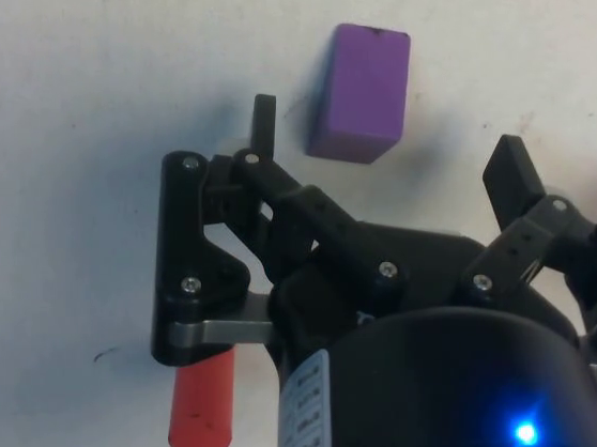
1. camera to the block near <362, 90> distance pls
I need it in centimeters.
Around 24 cm
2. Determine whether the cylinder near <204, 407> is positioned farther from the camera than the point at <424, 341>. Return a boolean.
True
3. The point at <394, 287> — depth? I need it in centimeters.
Around 13 cm
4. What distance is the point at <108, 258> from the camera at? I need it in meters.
Around 0.30 m
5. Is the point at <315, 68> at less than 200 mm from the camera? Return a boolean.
False
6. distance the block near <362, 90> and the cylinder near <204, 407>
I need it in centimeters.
Around 16 cm
